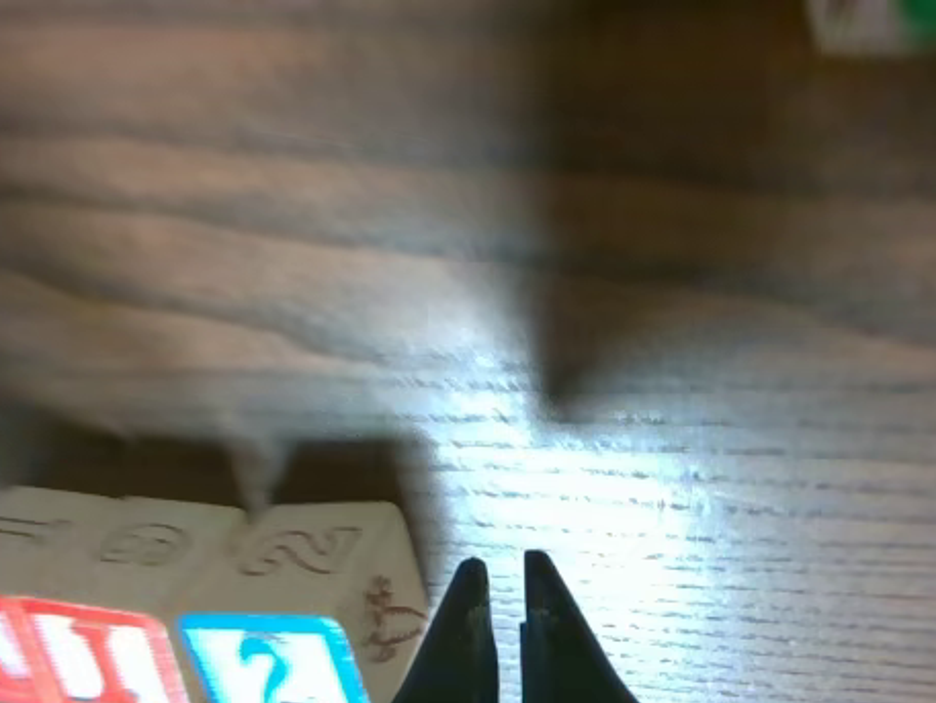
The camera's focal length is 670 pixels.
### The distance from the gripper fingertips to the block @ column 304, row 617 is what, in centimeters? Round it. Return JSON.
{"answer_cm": 3}

